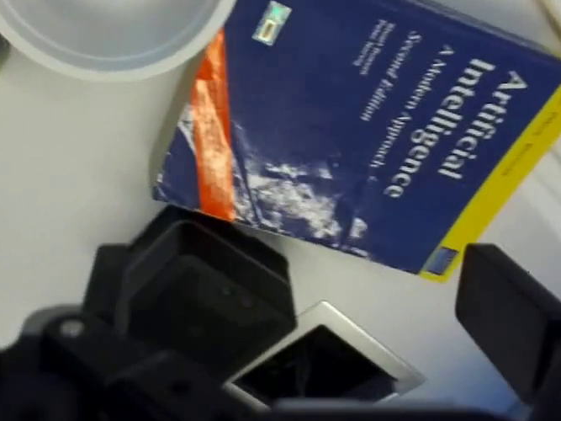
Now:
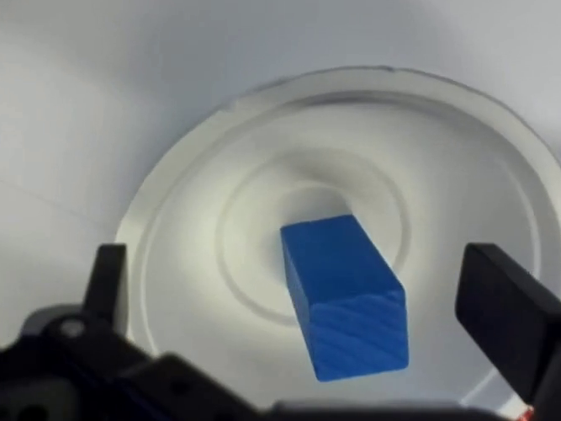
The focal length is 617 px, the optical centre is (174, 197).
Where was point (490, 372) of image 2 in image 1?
[183, 32]
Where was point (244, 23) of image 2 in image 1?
out of view
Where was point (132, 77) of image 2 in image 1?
out of view
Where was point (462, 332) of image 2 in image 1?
[180, 10]
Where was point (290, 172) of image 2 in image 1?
out of view
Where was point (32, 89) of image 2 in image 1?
out of view
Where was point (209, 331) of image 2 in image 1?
out of view
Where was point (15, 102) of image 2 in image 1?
out of view
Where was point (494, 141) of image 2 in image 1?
out of view
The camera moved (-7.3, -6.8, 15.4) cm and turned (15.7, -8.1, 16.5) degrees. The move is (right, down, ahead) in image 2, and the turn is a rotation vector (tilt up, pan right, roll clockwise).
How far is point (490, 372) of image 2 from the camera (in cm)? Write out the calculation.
Same point in image 1: (183, 32)
Lens distortion: small
Without the rotation = (183, 32) rotated by (-15.7, 8.1, -16.5) degrees = (246, 194)
Parallax in x = 246 - 490 = -244 px
Pixels from centre = 246 - 174 = 72 px
Depth = (focal length · move right - pixels from centre · move ahead) / parallax = (617 · (-7.3) - 72 · 15.4) / (-244) = (-4504.1 - 1108.8) / (-244) = -5612.9 / (-244) = 23.0 cm
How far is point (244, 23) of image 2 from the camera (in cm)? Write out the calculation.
Same point in image 1: out of view, so can't triangulate
Estimated depth ≈ 23.4 cm
